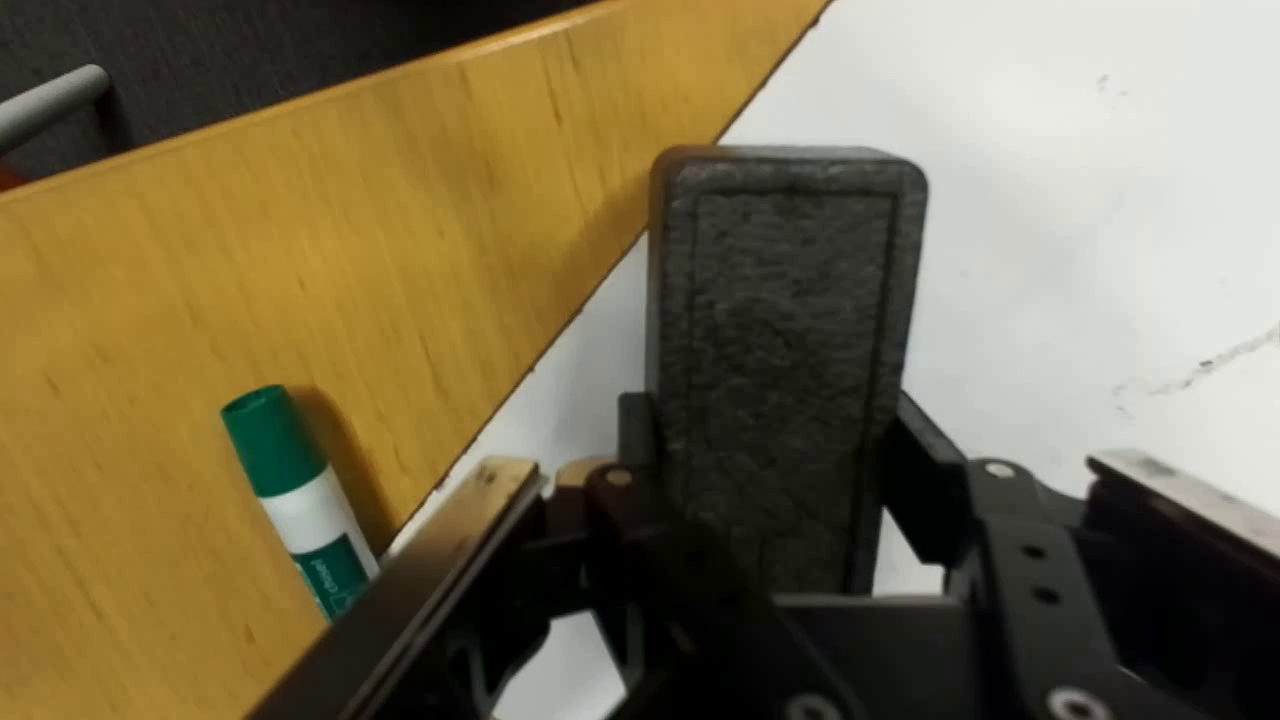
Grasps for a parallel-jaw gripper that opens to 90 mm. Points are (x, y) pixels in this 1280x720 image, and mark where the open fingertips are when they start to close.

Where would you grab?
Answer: [[267, 331], [381, 603]]

